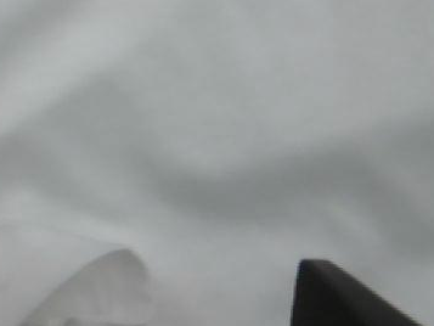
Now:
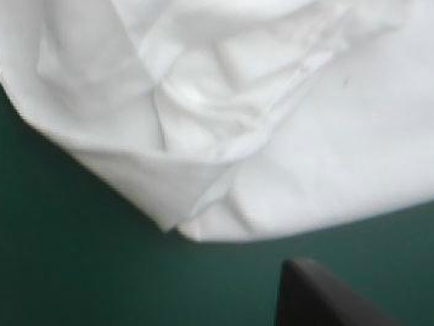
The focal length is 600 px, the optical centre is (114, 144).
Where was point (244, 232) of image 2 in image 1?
out of view
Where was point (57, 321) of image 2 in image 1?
out of view
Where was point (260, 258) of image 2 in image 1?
out of view
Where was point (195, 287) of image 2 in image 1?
out of view
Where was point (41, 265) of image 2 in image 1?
out of view
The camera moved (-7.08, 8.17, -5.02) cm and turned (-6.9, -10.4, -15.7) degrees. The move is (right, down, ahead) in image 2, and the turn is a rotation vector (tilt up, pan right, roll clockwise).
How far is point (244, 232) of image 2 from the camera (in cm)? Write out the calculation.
Match in image 1: out of view, so can't triangulate
Depth ~ 26.3 cm
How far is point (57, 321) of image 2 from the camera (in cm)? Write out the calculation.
Match in image 1: out of view, so can't triangulate
Depth ~ 27.0 cm
